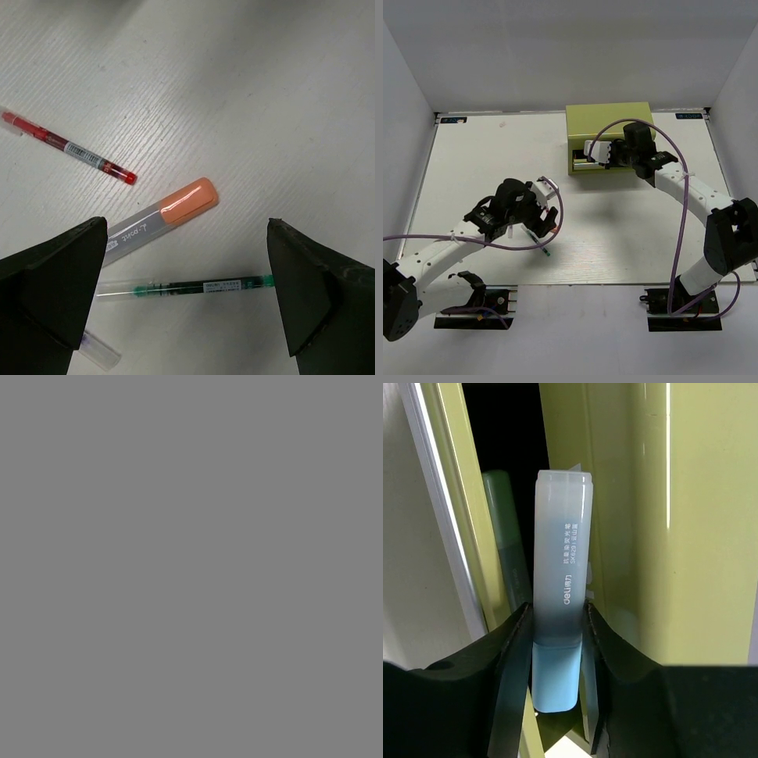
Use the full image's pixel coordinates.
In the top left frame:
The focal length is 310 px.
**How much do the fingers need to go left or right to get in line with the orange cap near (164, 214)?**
2 cm to the left, approximately.

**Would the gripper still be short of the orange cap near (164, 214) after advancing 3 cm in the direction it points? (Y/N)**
Y.

